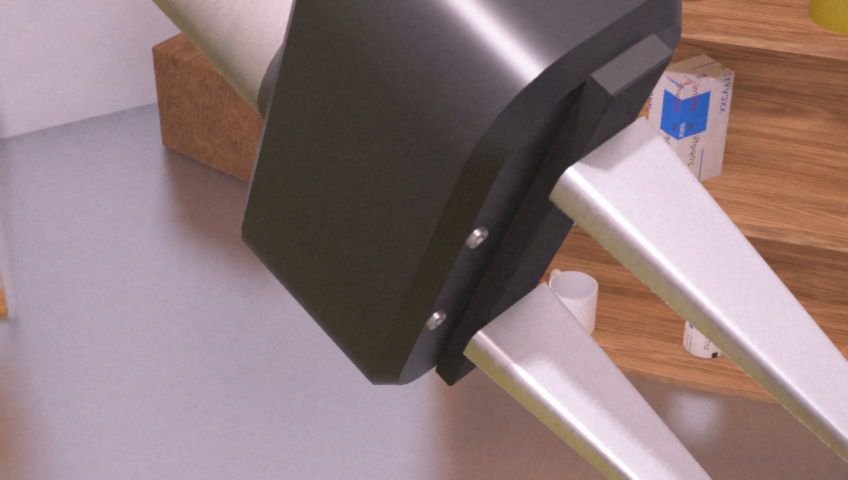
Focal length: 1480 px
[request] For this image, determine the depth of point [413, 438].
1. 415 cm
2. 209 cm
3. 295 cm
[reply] 2.
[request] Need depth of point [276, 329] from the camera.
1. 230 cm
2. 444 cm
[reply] 1.
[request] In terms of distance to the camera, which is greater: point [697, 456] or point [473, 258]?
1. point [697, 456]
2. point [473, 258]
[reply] 1.
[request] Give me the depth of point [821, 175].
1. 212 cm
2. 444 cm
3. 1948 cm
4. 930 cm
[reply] 1.
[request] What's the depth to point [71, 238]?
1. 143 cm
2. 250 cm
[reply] 2.
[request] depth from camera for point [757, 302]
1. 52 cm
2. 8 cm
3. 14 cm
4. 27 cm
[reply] 4.
